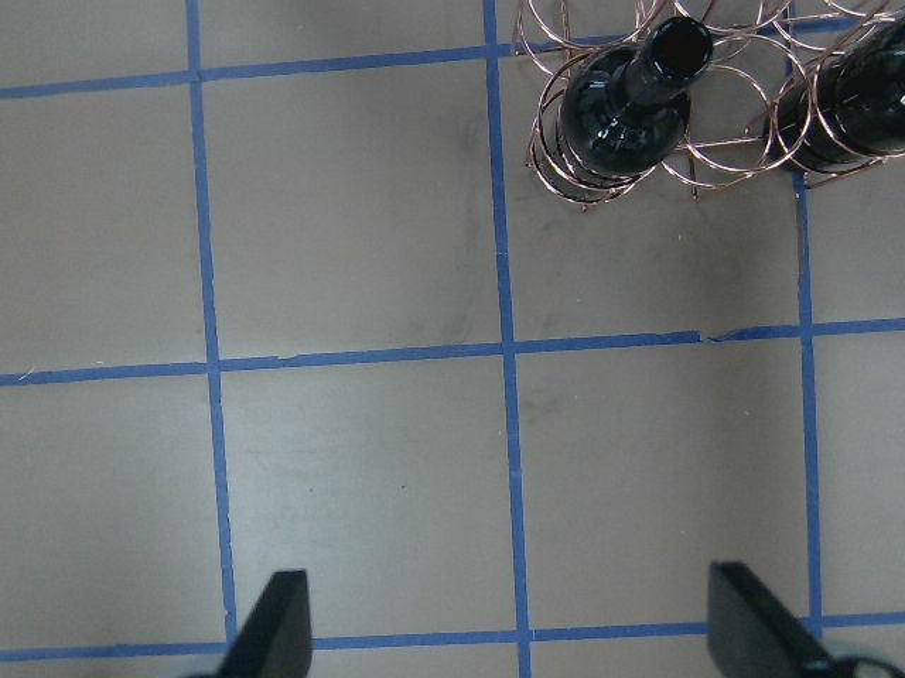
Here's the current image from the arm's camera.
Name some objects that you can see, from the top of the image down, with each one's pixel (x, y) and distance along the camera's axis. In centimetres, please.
- dark glass bottle: [860, 92], 37.7 cm
- dark glass bottle: [627, 109], 33.8 cm

